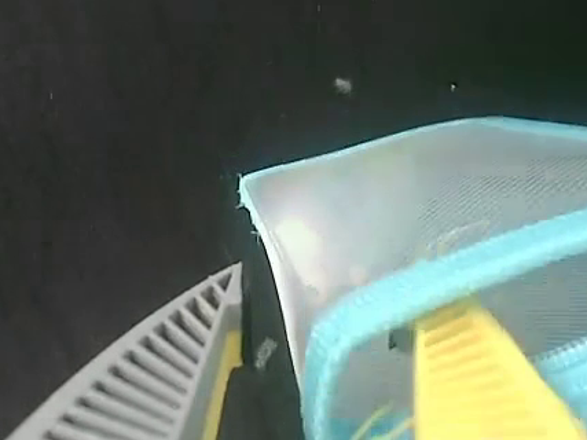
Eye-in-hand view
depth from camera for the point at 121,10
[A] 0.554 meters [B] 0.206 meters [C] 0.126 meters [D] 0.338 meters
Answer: D
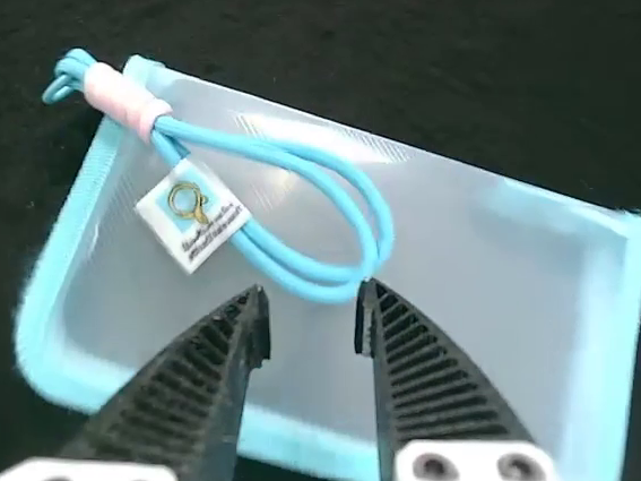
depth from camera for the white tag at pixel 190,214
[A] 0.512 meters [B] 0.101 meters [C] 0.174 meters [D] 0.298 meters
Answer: C
